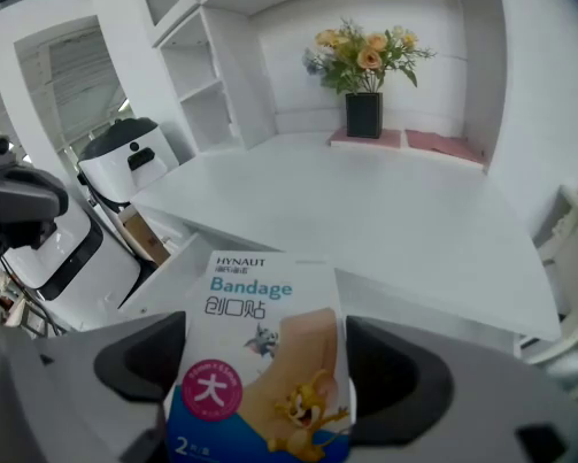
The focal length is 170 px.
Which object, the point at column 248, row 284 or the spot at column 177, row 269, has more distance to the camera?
The spot at column 177, row 269.
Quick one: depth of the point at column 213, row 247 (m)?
0.370 m.
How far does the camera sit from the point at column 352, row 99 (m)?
0.380 m.
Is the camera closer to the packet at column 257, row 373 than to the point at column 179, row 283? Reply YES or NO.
YES.
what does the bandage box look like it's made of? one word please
cardboard
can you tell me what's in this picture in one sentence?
a gripper is holding up a box of bandages with cartoon characters on it, in front of a white table with a dark vase of flowers at the back and some white robot-like equipment on the left.
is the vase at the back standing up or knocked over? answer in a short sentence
it's standing upright.
